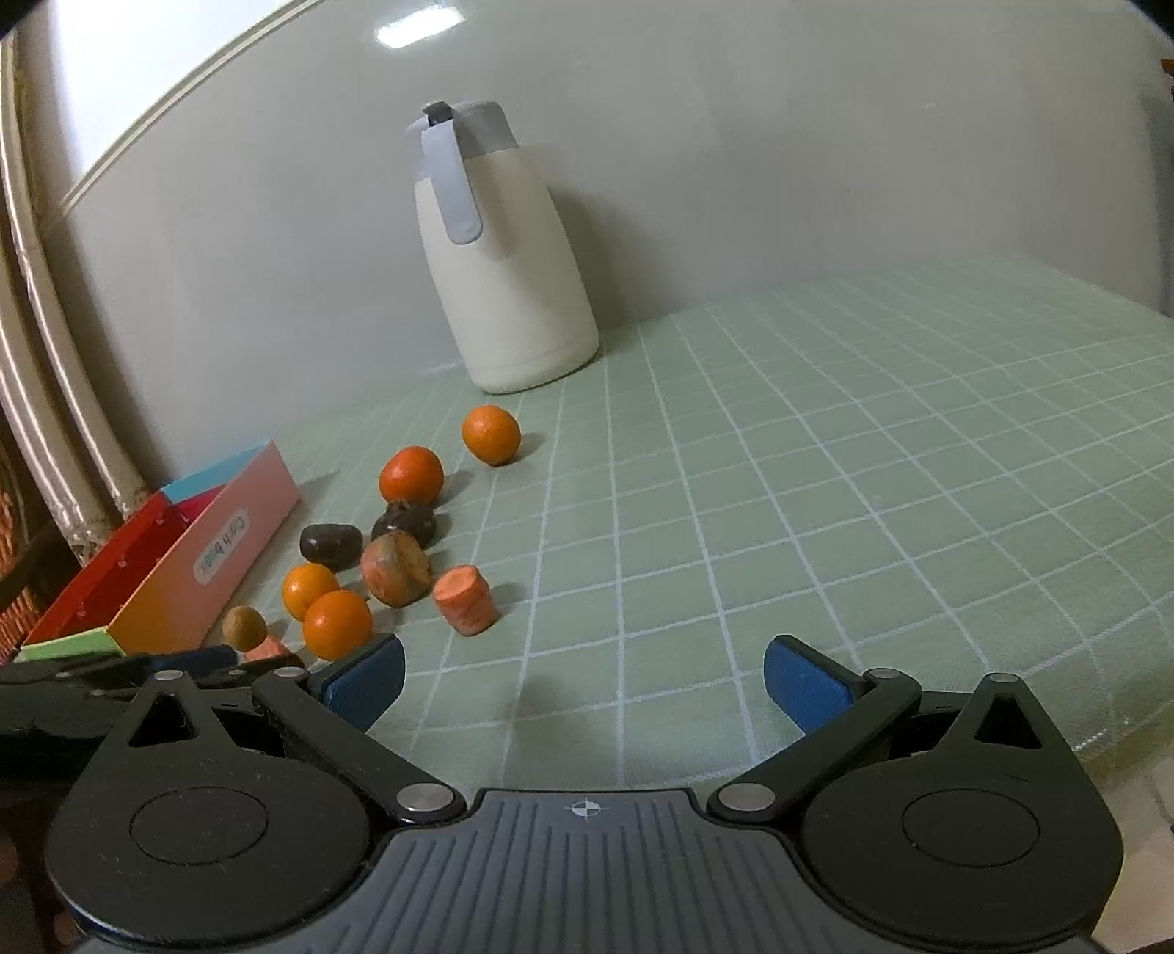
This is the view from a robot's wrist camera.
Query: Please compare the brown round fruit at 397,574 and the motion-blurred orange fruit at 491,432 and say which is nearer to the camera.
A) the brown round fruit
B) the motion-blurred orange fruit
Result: A
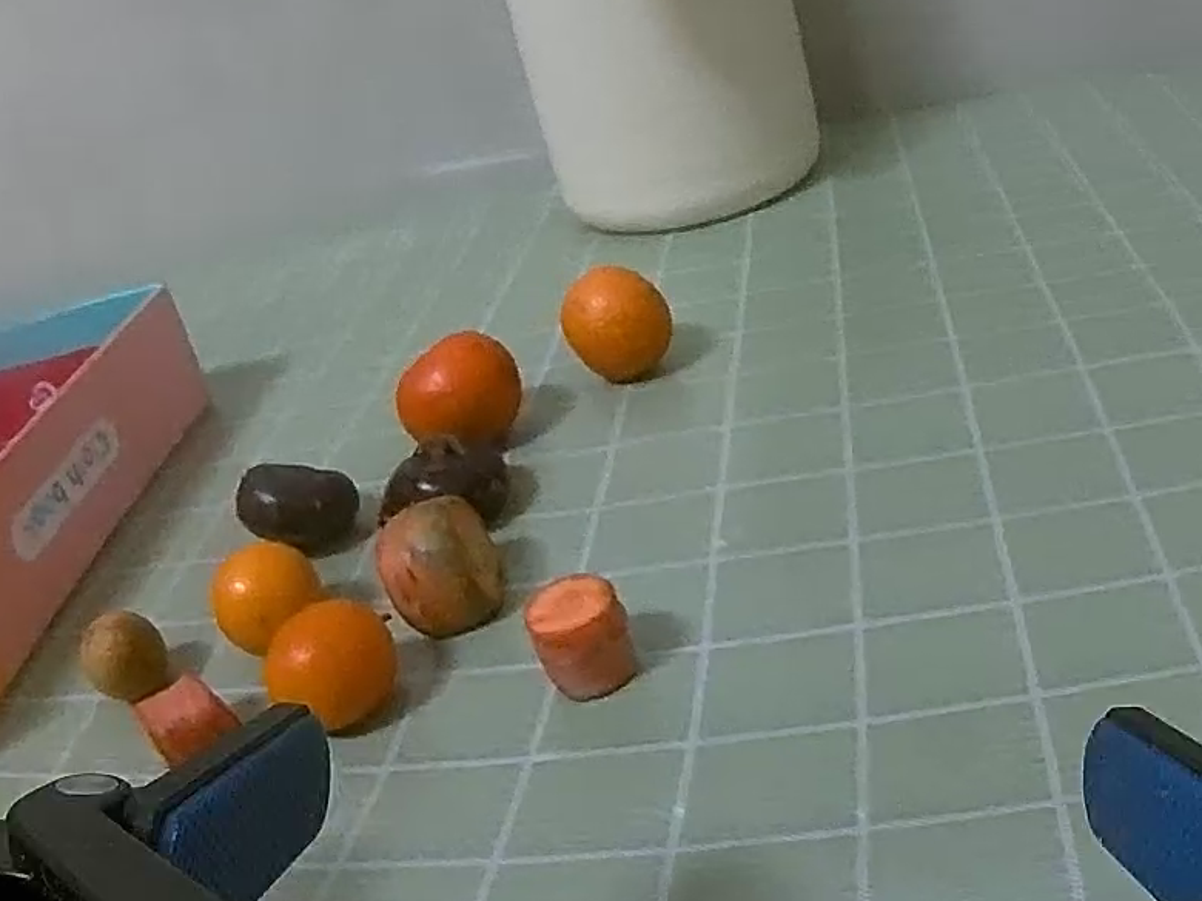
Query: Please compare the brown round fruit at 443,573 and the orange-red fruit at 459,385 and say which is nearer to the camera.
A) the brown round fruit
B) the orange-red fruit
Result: A
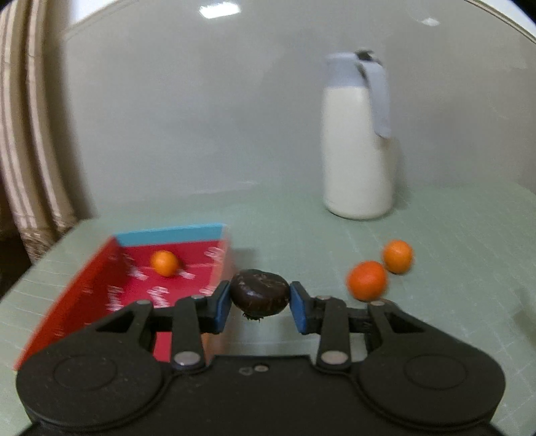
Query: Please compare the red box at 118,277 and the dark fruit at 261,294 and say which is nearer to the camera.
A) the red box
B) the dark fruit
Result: B
